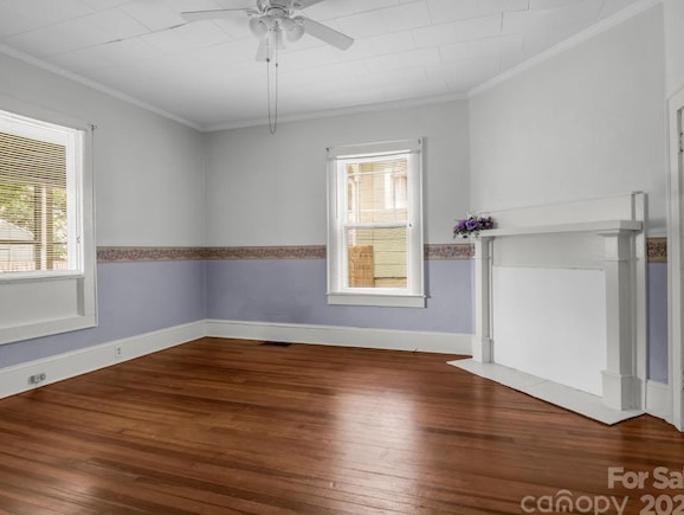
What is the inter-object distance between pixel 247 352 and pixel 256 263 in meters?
1.18

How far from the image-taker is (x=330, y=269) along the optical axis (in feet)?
16.8

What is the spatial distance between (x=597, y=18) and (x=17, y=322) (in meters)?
5.04

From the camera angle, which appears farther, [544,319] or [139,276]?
[139,276]

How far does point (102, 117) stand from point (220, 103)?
120 cm

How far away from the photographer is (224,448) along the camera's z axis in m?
2.49

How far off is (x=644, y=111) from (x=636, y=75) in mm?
273

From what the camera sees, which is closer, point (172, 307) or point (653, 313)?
point (653, 313)

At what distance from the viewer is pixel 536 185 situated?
360 centimetres

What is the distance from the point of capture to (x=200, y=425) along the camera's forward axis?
2825mm

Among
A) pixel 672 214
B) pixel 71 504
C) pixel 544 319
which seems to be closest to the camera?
pixel 71 504

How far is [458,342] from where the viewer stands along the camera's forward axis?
4572mm

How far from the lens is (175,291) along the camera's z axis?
5191 millimetres

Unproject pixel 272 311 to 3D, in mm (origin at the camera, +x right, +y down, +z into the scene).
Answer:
(-877, 691, 5407)

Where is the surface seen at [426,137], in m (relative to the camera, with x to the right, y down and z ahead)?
(0.94, -1.33, 4.66)

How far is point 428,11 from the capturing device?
2900 mm

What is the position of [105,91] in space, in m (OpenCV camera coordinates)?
(-2.36, -1.66, 4.26)

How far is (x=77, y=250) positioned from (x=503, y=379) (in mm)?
4064

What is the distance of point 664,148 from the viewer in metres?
2.68

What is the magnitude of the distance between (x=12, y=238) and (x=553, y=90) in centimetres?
463

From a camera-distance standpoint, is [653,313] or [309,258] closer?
[653,313]

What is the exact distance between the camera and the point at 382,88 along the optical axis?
4.34 metres

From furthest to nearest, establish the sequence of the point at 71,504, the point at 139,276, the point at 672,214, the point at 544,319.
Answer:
1. the point at 139,276
2. the point at 544,319
3. the point at 672,214
4. the point at 71,504
